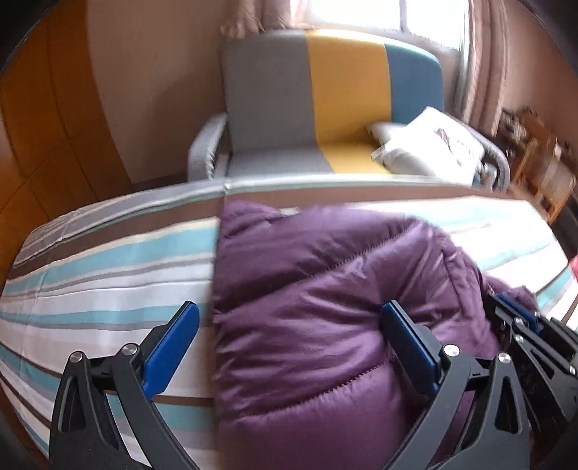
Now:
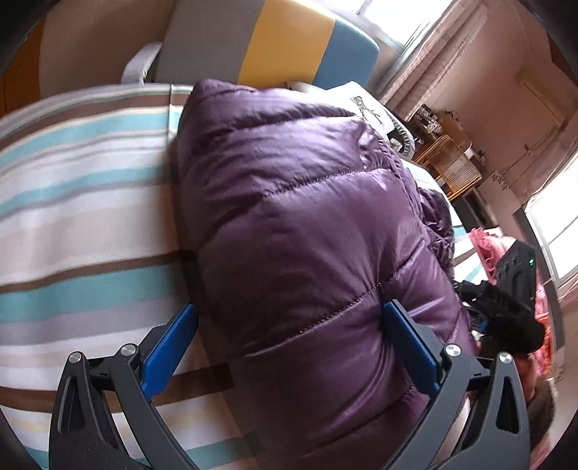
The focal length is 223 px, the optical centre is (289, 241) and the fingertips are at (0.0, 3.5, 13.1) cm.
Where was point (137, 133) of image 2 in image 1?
[189, 259]
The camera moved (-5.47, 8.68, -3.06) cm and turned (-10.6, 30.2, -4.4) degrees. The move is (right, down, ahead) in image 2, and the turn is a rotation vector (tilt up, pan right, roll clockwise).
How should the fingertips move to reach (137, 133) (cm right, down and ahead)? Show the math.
In image 1: (189, 259)
Lens distortion: too large to triangulate
Estimated depth ~ 17.6 cm
Right of the camera ~ -16.4 cm
Down from the camera ~ -11.6 cm
Offset = (right, down, depth) - fingertips = (-16.4, -11.6, 17.6) - (0.0, 3.5, 13.1) = (-16.4, -15.1, 4.5) cm
Would closing now pinch that exact spot? no
